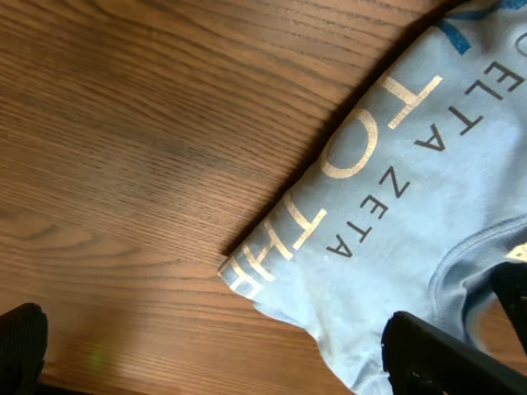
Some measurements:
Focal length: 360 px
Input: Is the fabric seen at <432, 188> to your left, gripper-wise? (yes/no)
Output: no
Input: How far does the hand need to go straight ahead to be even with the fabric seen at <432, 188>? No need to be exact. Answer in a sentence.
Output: In the gripper's forward direction, the gap from the tips to the fabric seen at <432, 188> measures 4 in.
